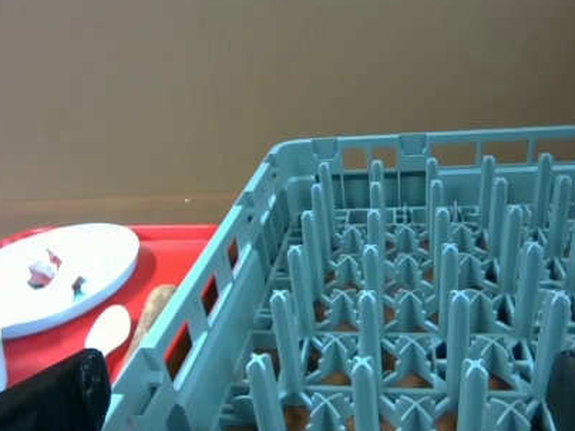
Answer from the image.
Euclidean distance the point at (275, 278) to the point at (400, 396) (millimeters): 170
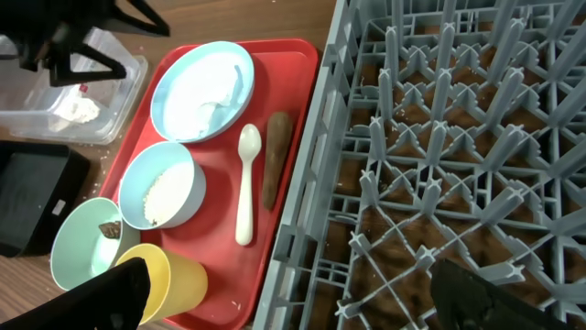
Euclidean distance the point at (531, 93) to the point at (570, 274) (millimeters): 167
